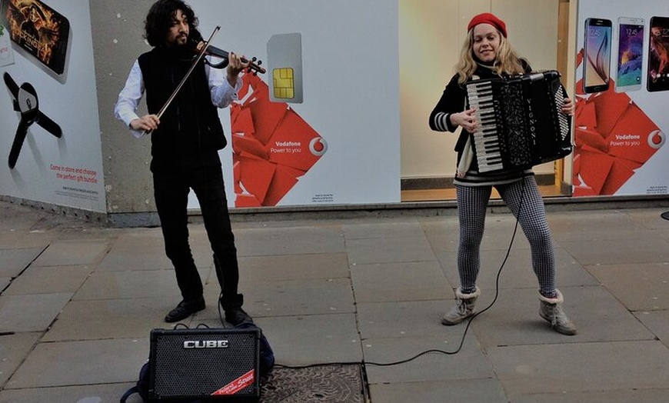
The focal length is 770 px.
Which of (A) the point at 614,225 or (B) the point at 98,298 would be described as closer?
(B) the point at 98,298

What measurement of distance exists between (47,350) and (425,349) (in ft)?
7.08

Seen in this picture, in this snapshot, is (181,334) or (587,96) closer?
(181,334)

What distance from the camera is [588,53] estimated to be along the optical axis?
22.6 feet

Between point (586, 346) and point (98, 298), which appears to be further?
point (98, 298)

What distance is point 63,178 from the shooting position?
7402mm

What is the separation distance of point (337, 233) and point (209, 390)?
3.31 m

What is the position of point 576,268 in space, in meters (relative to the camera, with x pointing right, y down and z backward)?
(1.76, 0.48, -5.57)

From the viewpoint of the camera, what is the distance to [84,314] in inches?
195

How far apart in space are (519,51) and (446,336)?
13.4ft

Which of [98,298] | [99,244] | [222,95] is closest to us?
[222,95]

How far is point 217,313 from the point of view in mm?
4887

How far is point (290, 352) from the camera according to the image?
425 cm

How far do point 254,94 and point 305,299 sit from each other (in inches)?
96.2

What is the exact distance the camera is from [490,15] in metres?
4.20

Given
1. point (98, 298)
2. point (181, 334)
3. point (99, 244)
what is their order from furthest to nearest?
point (99, 244) > point (98, 298) > point (181, 334)

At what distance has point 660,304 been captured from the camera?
478cm

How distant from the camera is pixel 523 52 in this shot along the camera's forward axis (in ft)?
25.1

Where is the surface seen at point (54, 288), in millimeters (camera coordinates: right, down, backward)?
(-2005, 620, -5488)

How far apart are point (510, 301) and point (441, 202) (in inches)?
93.5

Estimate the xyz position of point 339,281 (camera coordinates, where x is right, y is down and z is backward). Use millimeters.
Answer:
(36, 573, -5461)

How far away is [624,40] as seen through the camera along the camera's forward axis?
22.7 feet

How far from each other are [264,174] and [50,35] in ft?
7.75
